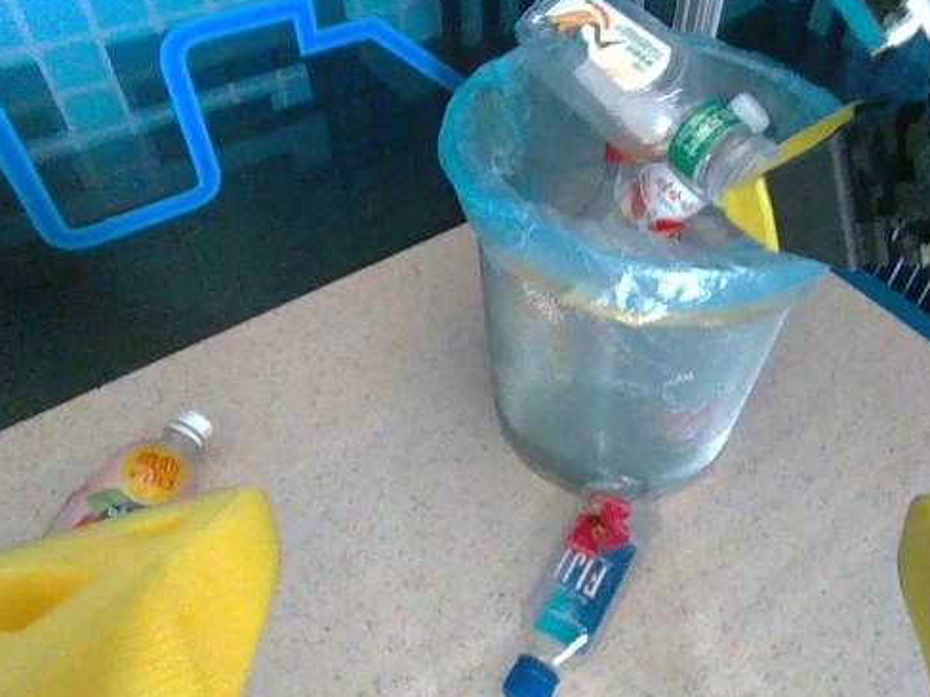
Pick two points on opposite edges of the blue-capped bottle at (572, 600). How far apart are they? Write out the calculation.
Actual size: about 4.8 cm
Endpoints: (541, 584), (604, 616)
Size in pixels = sqrt((604 - 541)^2 + (616 - 584)^2) = 71 px
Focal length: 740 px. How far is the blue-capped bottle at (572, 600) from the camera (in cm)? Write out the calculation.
Depth = focal length * actual size / size in pixels = 740 * 4.8 / 71 = 50.0 cm
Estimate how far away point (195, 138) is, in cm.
57.5
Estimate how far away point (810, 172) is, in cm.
30.8
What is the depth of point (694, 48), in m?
0.57
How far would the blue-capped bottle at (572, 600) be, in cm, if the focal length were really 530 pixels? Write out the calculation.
Depth = focal length * actual size / size in pixels = 530 * 4.8 / 71 = 35.8 cm
